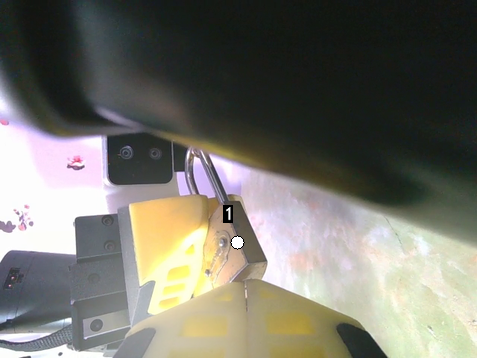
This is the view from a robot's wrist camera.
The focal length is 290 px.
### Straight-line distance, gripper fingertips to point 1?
0.017 metres

